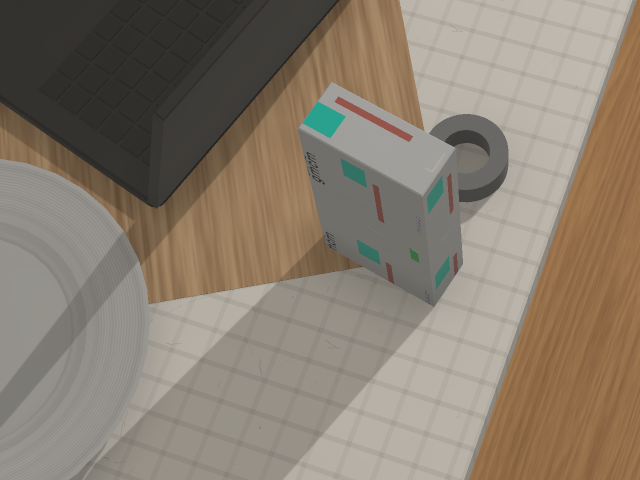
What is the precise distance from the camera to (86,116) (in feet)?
3.827

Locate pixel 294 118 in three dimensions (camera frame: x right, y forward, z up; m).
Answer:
(-0.017, 1.164, 0.083)

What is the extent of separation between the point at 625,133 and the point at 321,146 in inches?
37.95

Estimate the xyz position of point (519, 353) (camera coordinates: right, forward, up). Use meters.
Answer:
(0.209, 1.783, -0.119)

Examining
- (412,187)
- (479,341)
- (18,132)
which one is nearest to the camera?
(412,187)

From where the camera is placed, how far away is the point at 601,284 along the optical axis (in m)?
1.805

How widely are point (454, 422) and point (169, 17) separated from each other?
353mm

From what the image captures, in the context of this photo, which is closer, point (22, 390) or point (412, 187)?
point (412, 187)

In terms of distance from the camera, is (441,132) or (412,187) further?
(441,132)

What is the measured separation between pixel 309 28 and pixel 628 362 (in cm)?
73.3

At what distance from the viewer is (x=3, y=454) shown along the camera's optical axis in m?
1.078

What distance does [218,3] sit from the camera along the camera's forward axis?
119.2 cm

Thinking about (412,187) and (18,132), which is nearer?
(412,187)

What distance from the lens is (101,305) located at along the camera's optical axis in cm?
111.1

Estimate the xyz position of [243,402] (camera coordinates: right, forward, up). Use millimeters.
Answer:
(-49, 1085, -104)

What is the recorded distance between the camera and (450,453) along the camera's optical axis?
1058mm

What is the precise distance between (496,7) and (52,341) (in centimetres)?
38.2

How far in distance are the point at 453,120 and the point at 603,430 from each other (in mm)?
699

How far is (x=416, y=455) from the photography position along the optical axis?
1.060m

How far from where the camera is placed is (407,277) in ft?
3.539

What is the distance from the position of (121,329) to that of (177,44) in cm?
21.2

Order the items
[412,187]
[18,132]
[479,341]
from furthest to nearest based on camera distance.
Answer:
1. [18,132]
2. [479,341]
3. [412,187]

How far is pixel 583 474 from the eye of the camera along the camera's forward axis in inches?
67.87
